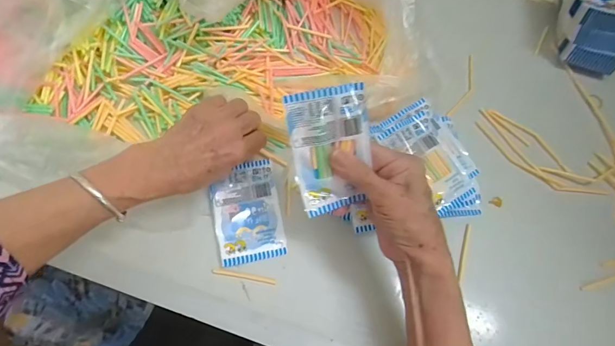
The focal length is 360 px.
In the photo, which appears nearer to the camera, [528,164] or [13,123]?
[13,123]

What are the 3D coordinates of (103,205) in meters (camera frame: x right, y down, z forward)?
(-0.167, 0.027, 0.294)

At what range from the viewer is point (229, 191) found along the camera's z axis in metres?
0.392

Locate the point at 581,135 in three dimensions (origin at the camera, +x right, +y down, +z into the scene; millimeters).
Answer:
(339, -46, 449)

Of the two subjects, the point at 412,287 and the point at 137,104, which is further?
the point at 137,104

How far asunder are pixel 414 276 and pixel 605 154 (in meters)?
0.329

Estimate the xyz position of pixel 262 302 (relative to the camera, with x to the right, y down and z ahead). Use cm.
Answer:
(-4.3, 12.7, 35.3)

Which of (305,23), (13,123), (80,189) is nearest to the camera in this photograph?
(80,189)

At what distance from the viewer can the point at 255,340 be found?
34.0 centimetres

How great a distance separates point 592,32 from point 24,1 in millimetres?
666

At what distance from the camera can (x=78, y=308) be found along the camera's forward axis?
84.9cm

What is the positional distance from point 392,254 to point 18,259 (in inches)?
11.31

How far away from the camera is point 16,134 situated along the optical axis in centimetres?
32.0

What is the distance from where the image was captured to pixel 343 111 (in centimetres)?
28.6

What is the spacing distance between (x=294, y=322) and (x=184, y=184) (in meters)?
0.167

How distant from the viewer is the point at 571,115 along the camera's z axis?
0.465 meters

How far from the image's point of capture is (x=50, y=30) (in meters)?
0.370

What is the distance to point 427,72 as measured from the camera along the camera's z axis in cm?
48.1

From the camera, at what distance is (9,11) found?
1.241ft

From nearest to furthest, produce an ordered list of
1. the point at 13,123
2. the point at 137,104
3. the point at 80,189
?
the point at 80,189 < the point at 13,123 < the point at 137,104

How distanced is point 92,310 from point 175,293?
663 millimetres

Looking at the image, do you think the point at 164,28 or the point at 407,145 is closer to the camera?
the point at 407,145

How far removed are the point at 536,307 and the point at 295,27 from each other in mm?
469
